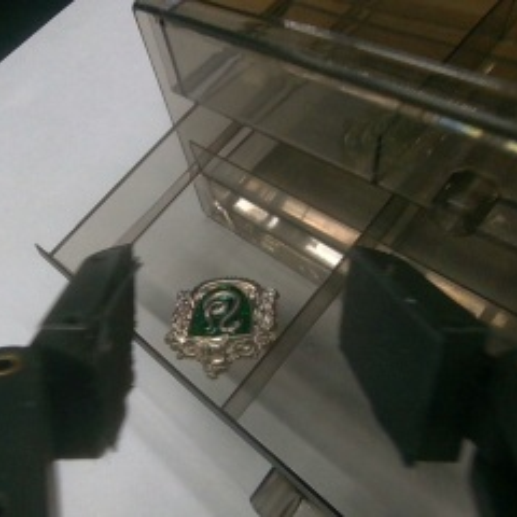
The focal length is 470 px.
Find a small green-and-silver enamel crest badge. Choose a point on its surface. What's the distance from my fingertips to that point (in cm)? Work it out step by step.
Where the fingertips would meet: at (230, 285), depth ≈ 11.2 cm
Small green-and-silver enamel crest badge: at (222, 317), depth ≈ 14.8 cm
Ahead = object depth - fingertip depth = 14.8 - 11.2 = 3.6 cm
Right of the fingertips ≈ 0.1 cm
Down from the fingertips ≈ 1.2 cm
Distance = √(ahead² + right² + down²) = √(3.6² + 0.1² + 1.2²) = 3.8 cm
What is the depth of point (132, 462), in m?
0.17
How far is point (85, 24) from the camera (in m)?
0.35
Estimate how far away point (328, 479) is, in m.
0.15
